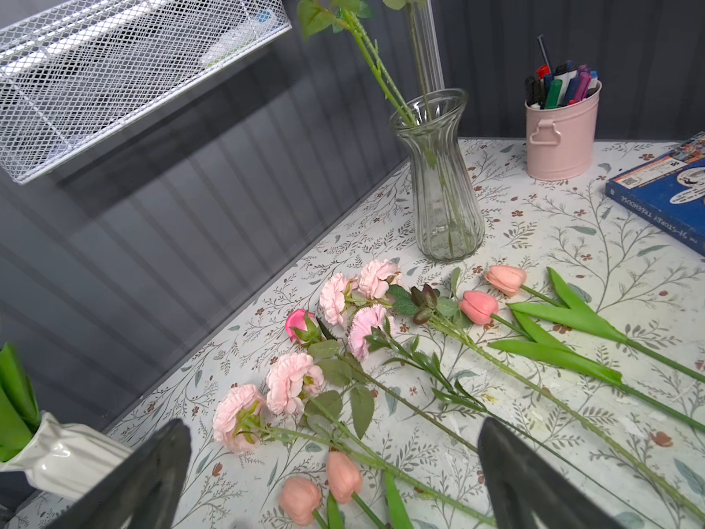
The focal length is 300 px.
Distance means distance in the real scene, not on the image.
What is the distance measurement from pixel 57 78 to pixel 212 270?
1.105ft

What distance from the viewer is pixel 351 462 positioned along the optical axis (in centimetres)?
31.1

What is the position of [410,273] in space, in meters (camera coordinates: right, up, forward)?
(0.093, -0.014, 0.498)

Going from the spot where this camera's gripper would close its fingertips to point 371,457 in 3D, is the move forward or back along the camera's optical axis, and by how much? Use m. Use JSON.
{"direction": "forward", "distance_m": 0.235}

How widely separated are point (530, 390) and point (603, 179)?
1.175 feet

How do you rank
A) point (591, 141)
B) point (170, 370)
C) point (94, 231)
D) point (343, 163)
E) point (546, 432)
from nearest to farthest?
point (546, 432) < point (94, 231) < point (591, 141) < point (170, 370) < point (343, 163)

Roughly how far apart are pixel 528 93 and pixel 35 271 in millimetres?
794

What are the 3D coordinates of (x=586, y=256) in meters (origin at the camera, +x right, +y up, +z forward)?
(0.299, 0.009, 0.406)

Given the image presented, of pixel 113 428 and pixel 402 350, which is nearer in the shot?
pixel 402 350

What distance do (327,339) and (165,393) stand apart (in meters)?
0.316

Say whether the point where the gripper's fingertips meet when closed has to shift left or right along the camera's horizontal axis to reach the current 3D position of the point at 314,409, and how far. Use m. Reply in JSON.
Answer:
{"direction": "left", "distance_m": 0.043}

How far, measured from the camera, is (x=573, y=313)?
34.8 cm

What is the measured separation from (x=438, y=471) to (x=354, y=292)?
232 millimetres

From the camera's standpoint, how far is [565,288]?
0.372 metres

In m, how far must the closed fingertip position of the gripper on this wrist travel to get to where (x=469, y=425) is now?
0.278

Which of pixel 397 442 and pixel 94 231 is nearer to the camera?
pixel 397 442

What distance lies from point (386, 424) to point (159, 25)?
55.6cm

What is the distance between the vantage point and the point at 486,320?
376 millimetres

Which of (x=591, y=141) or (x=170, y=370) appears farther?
(x=170, y=370)

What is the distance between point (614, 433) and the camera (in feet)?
0.910

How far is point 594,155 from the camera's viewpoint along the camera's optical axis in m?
0.528

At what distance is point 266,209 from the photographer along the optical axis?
23.85 inches

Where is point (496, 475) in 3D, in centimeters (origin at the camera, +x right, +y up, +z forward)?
(4.1, -5.6, 8.8)

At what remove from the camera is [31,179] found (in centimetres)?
30.2

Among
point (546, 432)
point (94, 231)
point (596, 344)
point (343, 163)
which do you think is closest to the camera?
point (546, 432)

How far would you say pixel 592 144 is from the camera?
19.58 inches

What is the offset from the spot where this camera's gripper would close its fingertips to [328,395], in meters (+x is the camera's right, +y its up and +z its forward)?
(-0.026, -0.114, 0.301)
